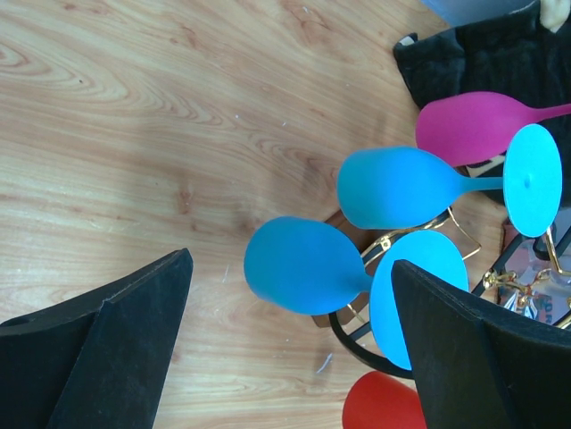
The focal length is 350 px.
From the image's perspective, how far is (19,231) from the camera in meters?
0.308

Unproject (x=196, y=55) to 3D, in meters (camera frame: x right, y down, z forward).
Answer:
(-0.106, -0.181, 0.389)

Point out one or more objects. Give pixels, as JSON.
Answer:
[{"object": "blue glasses", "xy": [303, 264]}]

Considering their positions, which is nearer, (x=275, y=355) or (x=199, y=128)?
(x=199, y=128)

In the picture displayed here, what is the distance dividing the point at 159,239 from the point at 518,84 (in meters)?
0.494

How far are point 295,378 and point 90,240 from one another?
301mm

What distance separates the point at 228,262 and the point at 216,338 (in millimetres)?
88

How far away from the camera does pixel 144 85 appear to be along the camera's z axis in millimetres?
361

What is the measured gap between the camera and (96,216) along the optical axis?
0.339m

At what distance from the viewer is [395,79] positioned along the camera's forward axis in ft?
1.806

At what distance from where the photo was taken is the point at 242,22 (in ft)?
1.368

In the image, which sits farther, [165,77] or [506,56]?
[506,56]

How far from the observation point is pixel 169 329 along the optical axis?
126 mm

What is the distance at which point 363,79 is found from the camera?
0.516 meters

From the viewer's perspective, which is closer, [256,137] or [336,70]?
[256,137]

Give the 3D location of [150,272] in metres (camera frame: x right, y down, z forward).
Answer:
(-0.046, 0.018, 0.115)

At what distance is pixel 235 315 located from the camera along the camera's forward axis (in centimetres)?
41.3

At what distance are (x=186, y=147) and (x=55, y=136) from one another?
0.400ft
